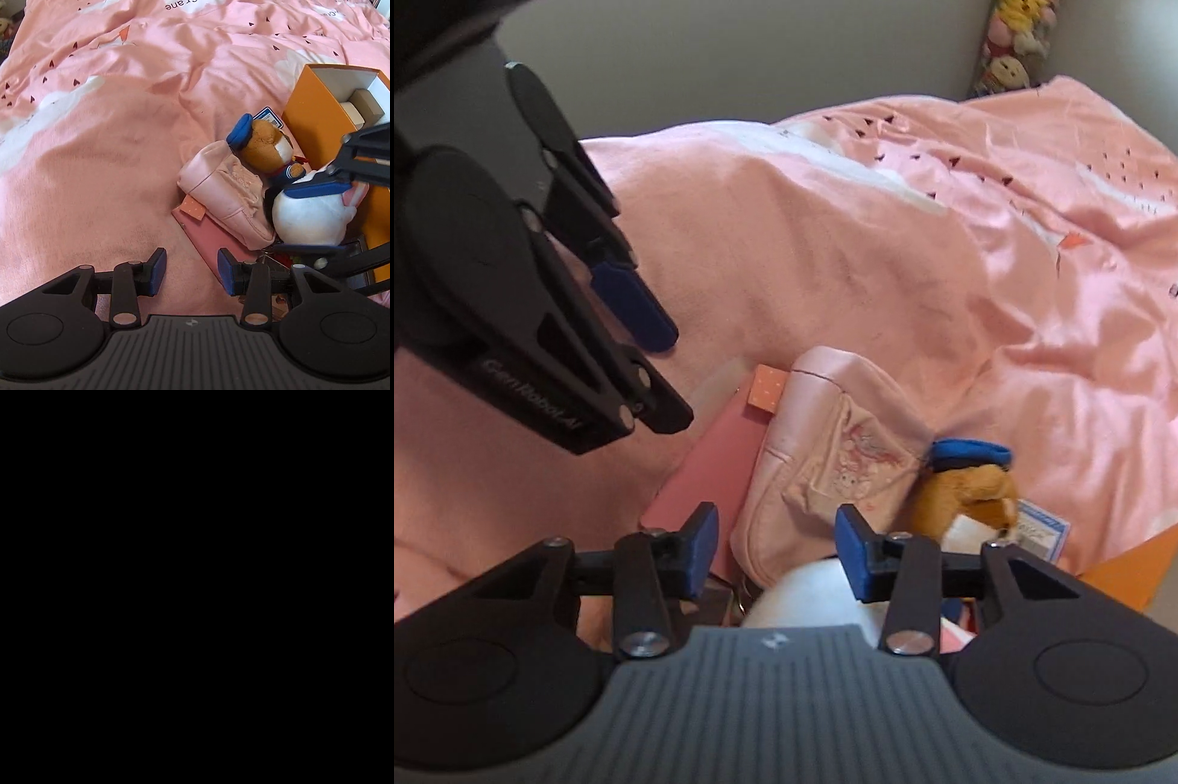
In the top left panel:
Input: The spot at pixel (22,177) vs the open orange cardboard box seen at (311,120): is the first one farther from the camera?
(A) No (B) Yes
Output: (A)
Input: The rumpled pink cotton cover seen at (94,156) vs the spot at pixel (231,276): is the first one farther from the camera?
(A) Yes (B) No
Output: (A)
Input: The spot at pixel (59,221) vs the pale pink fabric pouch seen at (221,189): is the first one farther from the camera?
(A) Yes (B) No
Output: (B)
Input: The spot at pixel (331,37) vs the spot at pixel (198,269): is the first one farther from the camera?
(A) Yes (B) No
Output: (A)
